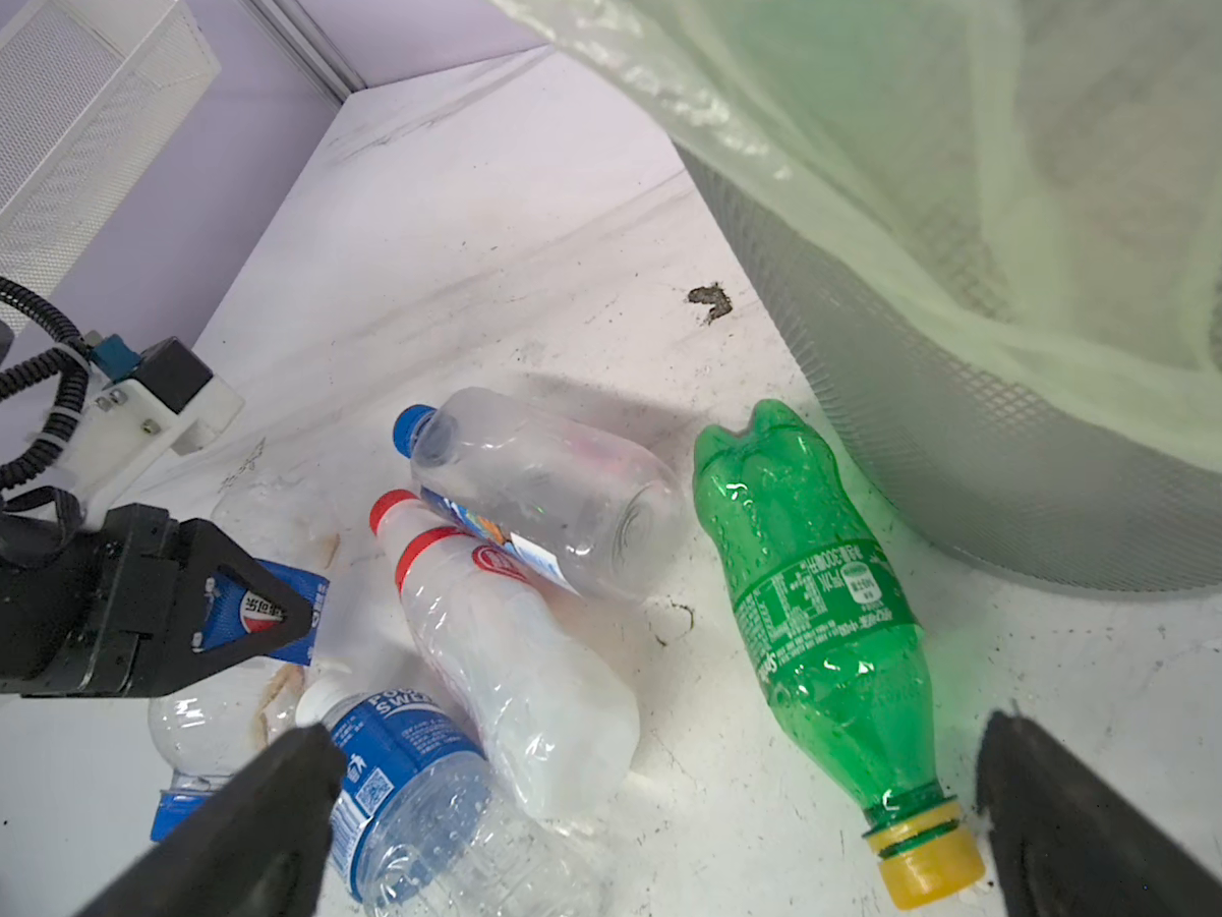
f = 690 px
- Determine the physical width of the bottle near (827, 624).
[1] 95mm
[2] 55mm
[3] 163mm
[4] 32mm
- 2
